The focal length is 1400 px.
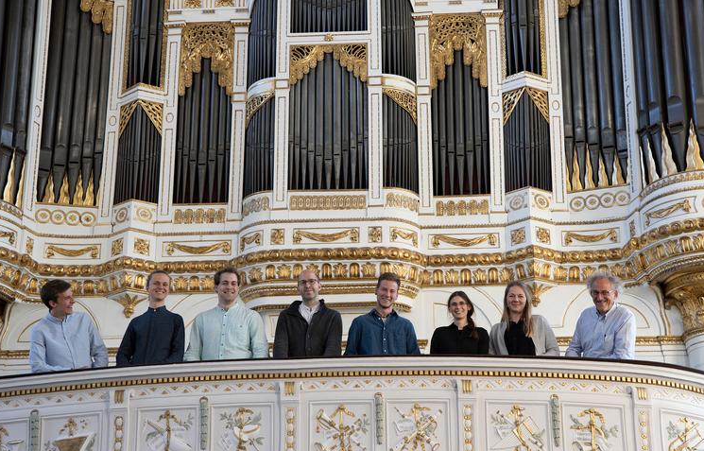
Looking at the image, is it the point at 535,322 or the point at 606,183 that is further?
the point at 606,183

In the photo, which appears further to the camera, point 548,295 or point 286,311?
point 548,295

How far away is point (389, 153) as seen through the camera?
48.5 ft

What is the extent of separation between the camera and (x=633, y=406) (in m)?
10.3

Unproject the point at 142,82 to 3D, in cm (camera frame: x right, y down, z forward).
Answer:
(-232, -158, 1553)

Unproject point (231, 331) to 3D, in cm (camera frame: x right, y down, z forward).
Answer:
(-92, 81, 1072)

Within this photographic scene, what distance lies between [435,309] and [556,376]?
13.8 ft

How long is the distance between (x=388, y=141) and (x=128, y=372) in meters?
5.24

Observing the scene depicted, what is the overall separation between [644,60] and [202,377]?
635cm

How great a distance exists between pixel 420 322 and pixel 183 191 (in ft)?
9.74

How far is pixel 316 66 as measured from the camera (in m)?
15.2

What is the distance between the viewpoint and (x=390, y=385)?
33.9 feet

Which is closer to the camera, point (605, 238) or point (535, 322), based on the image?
point (535, 322)

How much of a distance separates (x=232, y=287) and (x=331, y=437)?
1361 millimetres

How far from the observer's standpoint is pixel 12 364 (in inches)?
568

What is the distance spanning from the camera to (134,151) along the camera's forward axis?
1526cm

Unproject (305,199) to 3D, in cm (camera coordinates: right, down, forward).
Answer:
(-48, -27, 1461)

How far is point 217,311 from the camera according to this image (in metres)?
10.8

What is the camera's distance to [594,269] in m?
14.3

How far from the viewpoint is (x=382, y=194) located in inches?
573

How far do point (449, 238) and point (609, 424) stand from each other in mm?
4641
